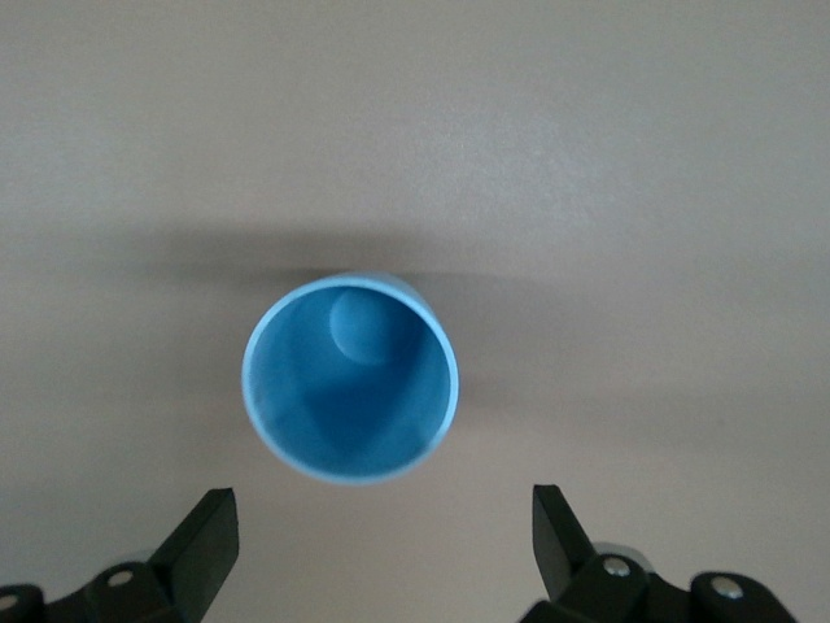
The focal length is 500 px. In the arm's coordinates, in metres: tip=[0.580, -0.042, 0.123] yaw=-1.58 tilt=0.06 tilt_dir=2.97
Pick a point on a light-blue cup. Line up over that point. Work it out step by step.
Light-blue cup: at (350, 369)
Where the gripper would land: (395, 408)
Error right in the image ≈ -0.027 m
Error up in the image ≈ 0.007 m
Image right, in the arm's axes = (cos(yaw), sin(yaw)) = (cos(-1.58), sin(-1.58)) = (-0.009, -1.000)
Image up, in the arm's axes = (-sin(yaw), cos(yaw)) = (1.000, -0.009)
Move = error right × image right + error up × image up = -0.027 × (-0.009, -1.000) + 0.007 × (1.000, -0.009) = (0.007, 0.027) m
Goal = tip + move = (0.580, -0.042) + (0.007, 0.027) = (0.587, -0.015) m
Length of the move = √(0.007² + 0.027²) = 0.028 m
Lined up to begin with (within 0.02 m)? 0.028 ≥ 0.02, so no
